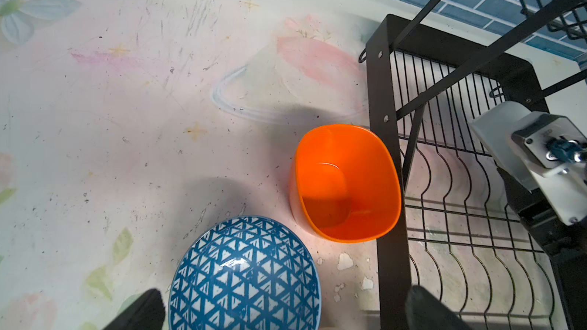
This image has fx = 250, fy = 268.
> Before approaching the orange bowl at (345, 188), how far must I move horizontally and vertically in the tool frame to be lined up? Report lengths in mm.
81 millimetres to the right, then 103 millimetres down
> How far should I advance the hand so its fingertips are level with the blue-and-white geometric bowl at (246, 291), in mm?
92 millimetres
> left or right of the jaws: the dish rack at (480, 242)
right
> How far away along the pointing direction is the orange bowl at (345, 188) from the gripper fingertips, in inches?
8.2 inches
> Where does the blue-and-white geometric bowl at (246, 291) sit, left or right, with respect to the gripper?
left
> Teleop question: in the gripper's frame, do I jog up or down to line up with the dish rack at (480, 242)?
down
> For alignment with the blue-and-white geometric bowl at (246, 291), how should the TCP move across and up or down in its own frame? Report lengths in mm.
36 millimetres to the left, then 131 millimetres down
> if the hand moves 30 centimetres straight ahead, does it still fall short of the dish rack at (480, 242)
no
